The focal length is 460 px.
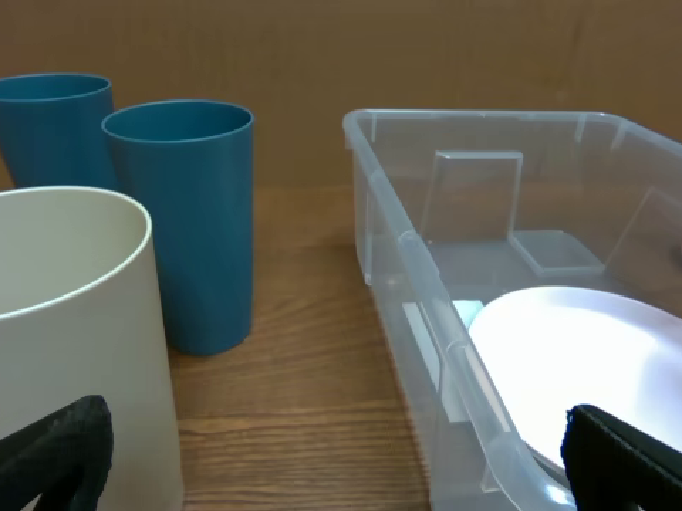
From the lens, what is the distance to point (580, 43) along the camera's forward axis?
1.840ft

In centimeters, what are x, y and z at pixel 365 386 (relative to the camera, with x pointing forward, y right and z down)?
(32.0, 1.7, 9.1)

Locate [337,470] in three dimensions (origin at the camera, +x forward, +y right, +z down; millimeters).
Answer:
(265, -2, 124)

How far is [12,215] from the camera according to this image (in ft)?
0.618

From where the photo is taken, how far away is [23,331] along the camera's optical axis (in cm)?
12.7

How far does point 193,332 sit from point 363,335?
12.8cm

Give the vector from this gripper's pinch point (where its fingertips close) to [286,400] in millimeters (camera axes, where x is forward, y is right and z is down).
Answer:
(212, -36, 63)

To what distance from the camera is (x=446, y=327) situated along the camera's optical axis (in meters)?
0.178

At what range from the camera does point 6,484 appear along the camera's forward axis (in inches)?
2.61

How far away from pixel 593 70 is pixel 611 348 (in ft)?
1.350

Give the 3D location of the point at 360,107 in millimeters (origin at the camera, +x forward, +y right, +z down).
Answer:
(571, 24, -184)

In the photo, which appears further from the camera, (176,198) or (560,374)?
(560,374)

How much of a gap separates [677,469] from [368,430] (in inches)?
9.40

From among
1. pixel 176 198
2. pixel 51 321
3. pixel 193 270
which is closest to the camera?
pixel 51 321

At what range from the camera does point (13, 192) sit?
7.34 inches

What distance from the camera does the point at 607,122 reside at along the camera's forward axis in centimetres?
45.7

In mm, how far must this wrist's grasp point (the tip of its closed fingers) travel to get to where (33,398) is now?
103

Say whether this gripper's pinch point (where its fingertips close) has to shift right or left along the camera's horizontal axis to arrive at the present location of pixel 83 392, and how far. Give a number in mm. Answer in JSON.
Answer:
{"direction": "left", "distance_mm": 82}

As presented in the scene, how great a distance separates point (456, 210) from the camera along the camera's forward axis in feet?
1.563

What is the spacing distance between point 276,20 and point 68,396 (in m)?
0.474

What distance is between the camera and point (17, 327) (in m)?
0.125

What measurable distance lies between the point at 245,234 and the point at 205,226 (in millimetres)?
34

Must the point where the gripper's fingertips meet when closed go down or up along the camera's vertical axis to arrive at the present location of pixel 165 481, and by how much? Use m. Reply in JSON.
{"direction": "down", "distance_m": 0.070}

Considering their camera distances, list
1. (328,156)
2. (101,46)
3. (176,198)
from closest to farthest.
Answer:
(176,198) < (101,46) < (328,156)

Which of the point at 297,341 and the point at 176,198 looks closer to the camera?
the point at 176,198

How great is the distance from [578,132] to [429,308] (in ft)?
1.215
